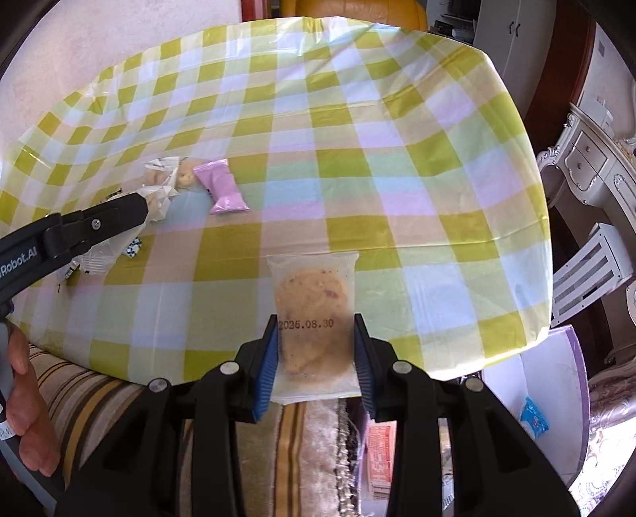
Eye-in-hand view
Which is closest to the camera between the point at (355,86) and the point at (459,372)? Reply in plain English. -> Weighing the point at (355,86) against the point at (459,372) for camera distance, the nearer is the point at (459,372).
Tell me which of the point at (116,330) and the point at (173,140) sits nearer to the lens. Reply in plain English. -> In this photo, of the point at (116,330) and the point at (173,140), the one closer to the camera is the point at (116,330).
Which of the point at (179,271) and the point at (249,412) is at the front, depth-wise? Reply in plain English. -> Of the point at (249,412) and the point at (179,271), the one nearer the lens is the point at (249,412).
